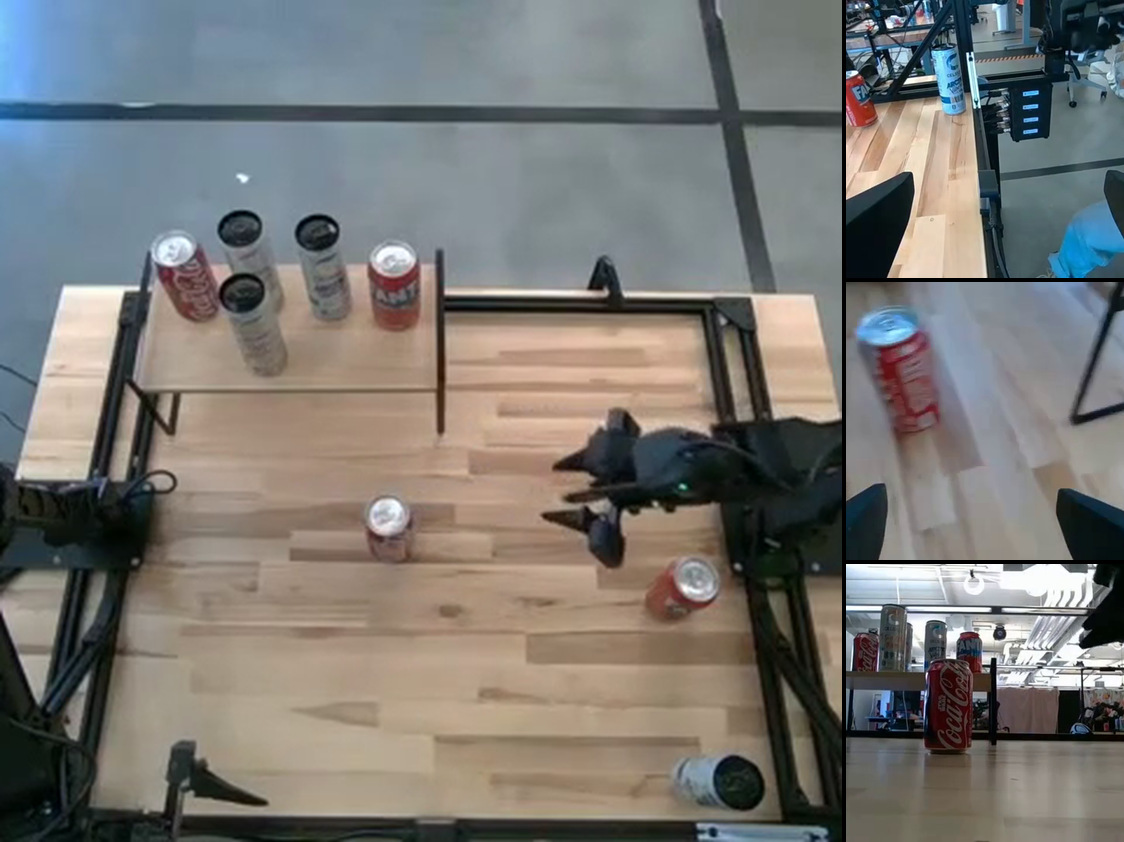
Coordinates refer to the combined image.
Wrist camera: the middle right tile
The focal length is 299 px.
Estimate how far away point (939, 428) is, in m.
0.345
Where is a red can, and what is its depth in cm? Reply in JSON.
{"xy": [904, 369], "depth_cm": 26.2}
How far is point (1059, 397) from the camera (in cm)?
35.4
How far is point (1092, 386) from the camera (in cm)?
35.8
